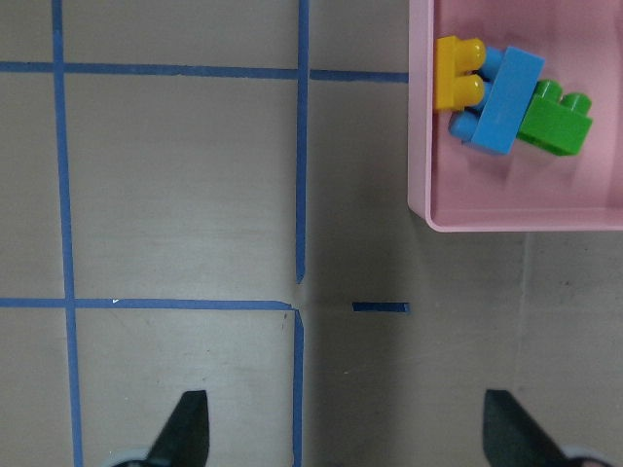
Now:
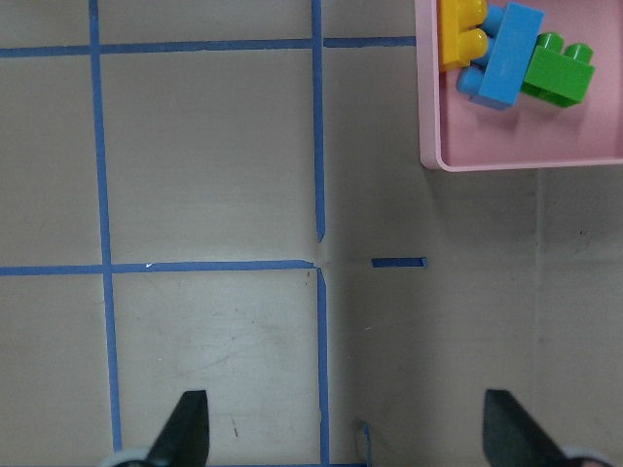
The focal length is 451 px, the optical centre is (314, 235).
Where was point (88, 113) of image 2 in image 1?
[51, 136]
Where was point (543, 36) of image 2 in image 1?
[542, 84]
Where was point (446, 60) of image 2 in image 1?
[440, 105]
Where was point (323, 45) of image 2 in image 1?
[309, 77]
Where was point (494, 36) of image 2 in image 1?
[491, 81]
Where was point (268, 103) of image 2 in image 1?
[248, 135]
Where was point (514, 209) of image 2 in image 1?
[500, 257]
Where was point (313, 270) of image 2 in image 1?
[291, 312]
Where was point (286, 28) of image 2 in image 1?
[271, 56]
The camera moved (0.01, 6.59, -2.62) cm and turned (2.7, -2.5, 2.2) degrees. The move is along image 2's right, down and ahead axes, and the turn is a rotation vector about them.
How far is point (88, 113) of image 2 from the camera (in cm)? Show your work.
Match in image 1: (51, 136)
Lens distortion: small
Without the rotation = (51, 136) rotated by (-2.7, 2.5, -2.2) degrees = (76, 170)
Parallax in y = 170 - 113 = 57 px
Pixels from centre = 170 - 235 = -65 px
Depth = (focal length * move down - pixels from centre * move ahead) / parallax = (451 * 6.59 - (-65) * (-2.62)) / 57 = (2972.09 - 170.3) / 57 = 2801.79 / 57 = 49.2 cm
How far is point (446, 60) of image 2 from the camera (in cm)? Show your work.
Match in image 1: (440, 105)
Lens distortion: small
Without the rotation = (440, 105) rotated by (-2.7, 2.5, -2.2) degrees = (455, 121)
Parallax in y = 121 - 60 = 61 px
Pixels from centre = 121 - 235 = -114 px
Depth = (focal length * move down - pixels from centre * move ahead) / parallax = (451 * 6.59 - (-114) * (-2.62)) / 61 = (2972.09 - 298.68) / 61 = 2673.41 / 61 = 43.8 cm
